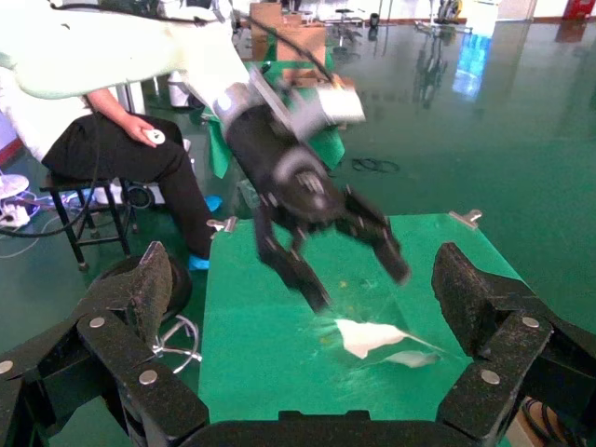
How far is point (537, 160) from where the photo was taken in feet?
9.512

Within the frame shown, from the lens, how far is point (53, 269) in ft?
6.301

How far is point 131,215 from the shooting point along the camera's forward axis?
228.2 cm

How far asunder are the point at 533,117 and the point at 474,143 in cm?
87.1

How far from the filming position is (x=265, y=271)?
79.0cm

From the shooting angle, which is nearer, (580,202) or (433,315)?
(433,315)

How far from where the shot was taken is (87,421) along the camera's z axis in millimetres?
1283

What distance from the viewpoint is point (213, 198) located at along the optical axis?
250.2cm

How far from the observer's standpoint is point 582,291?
5.959ft

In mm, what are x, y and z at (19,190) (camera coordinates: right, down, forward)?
(-1745, -208, 2421)

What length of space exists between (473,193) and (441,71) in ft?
8.049

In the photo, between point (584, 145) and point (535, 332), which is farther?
point (584, 145)

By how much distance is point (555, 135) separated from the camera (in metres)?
3.283

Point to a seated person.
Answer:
(119, 149)

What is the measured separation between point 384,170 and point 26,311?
2172 millimetres

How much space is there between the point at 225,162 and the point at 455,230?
136.0cm

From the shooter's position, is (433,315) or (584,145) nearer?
(433,315)

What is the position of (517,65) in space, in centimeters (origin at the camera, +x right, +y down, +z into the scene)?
(238.1, -172.2, 456.7)
